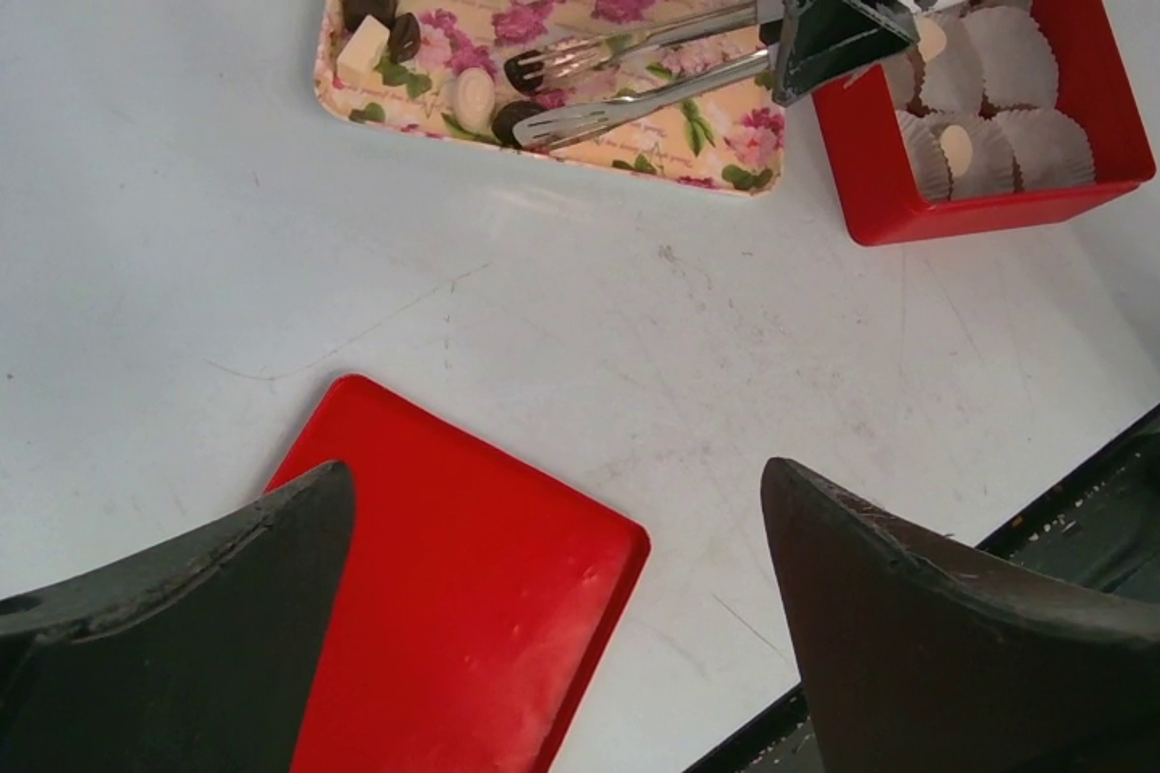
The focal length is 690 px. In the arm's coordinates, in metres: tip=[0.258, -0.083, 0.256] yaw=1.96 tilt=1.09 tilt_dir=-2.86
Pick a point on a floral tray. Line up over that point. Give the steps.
Floral tray: at (706, 144)
Where the gripper would land: (475, 504)
Offset right in the picture ~ 0.148 m
Offset up in the picture ~ 0.237 m
Picture right, in the arm's axes = (cos(yaw), sin(yaw)) = (cos(1.96), sin(1.96)) = (-0.379, 0.925)
Picture up, in the arm's axes = (-sin(yaw), cos(yaw)) = (-0.925, -0.379)
Move = offset right * picture right + offset up * picture up = 0.148 * (-0.379, 0.925) + 0.237 * (-0.925, -0.379) = (-0.275, 0.047) m
Goal = tip + move = (0.258, -0.083) + (-0.275, 0.047) = (-0.017, -0.036) m
Distance to move = sqrt((-0.275)**2 + 0.047**2) = 0.279 m
Lined up to begin with (within 0.02 m)? 0.279 >= 0.02, so no
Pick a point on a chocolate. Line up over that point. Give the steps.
Chocolate: at (403, 44)
Where the gripper would land: (475, 504)
Offset right in the picture ~ -0.051 m
Offset up in the picture ~ 0.275 m
Picture right, in the arm's axes = (cos(yaw), sin(yaw)) = (cos(1.96), sin(1.96)) = (-0.379, 0.925)
Picture up, in the arm's axes = (-sin(yaw), cos(yaw)) = (-0.925, -0.379)
Move = offset right * picture right + offset up * picture up = -0.051 * (-0.379, 0.925) + 0.275 * (-0.925, -0.379) = (-0.235, -0.151) m
Goal = tip + move = (0.258, -0.083) + (-0.235, -0.151) = (0.023, -0.234) m
Distance to move = sqrt((-0.235)**2 + (-0.151)**2) = 0.279 m
Lined up to begin with (within 0.02 m)? 0.279 >= 0.02, so no
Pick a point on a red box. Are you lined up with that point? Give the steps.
Red box: at (886, 213)
Where the gripper would land: (475, 504)
Offset right in the picture ~ 0.255 m
Offset up in the picture ~ 0.183 m
Picture right, in the arm's axes = (cos(yaw), sin(yaw)) = (cos(1.96), sin(1.96)) = (-0.379, 0.925)
Picture up, in the arm's axes = (-sin(yaw), cos(yaw)) = (-0.925, -0.379)
Move = offset right * picture right + offset up * picture up = 0.255 * (-0.379, 0.925) + 0.183 * (-0.925, -0.379) = (-0.266, 0.167) m
Goal = tip + move = (0.258, -0.083) + (-0.266, 0.167) = (-0.008, 0.084) m
Distance to move = sqrt((-0.266)**2 + 0.167**2) = 0.314 m
Lined up (within 0.02 m)? 0.314 >= 0.02, so no
